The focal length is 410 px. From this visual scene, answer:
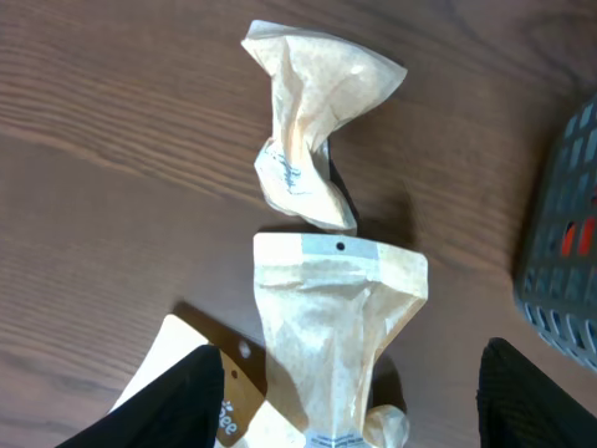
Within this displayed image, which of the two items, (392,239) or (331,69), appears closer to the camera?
(331,69)

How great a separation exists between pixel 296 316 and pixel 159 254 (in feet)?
0.46

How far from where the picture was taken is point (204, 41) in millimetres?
396

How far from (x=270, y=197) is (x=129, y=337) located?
0.18 metres

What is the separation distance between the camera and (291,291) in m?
0.35

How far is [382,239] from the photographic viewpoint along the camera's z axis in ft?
1.23

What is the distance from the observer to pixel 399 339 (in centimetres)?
36.6

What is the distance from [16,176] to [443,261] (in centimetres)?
40.6

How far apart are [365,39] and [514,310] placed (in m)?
0.30

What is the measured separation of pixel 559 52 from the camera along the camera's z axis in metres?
0.38

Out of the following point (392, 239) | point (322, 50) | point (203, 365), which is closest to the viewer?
point (203, 365)

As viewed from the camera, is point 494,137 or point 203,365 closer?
point 203,365

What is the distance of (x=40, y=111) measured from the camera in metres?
0.40

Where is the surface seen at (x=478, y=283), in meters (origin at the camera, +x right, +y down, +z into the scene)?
(0.169, 0.055, 0.368)

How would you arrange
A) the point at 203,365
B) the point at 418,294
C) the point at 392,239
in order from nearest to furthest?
the point at 203,365, the point at 418,294, the point at 392,239

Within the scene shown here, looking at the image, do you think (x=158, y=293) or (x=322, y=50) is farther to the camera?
(x=158, y=293)

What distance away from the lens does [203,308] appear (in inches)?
14.75

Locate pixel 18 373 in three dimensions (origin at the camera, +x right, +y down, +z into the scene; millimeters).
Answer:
(-250, 134, 376)

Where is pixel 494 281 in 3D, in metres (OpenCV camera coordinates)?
(0.184, 0.054, 0.367)

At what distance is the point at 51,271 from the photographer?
382 mm

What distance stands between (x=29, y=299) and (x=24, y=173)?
0.381ft

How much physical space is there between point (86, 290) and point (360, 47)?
12.96 inches

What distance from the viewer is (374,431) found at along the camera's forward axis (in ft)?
1.08
